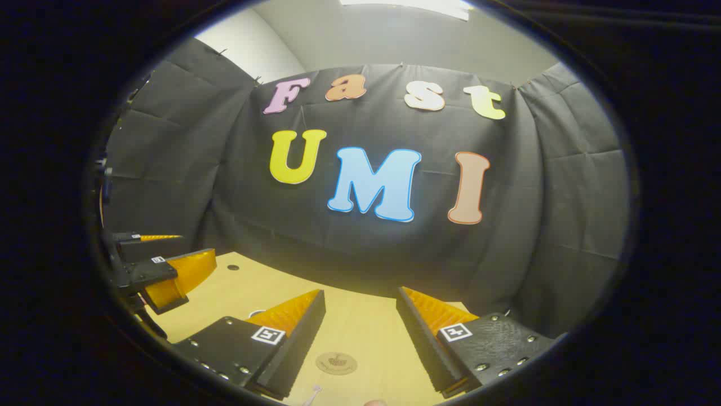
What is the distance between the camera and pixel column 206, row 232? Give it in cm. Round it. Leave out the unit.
80
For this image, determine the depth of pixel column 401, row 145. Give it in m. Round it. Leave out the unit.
0.67
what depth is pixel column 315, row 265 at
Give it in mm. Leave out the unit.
729
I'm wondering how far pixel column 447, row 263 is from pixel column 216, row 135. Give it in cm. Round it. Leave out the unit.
149
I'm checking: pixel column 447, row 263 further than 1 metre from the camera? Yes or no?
No.
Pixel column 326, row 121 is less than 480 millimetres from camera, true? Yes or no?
No.
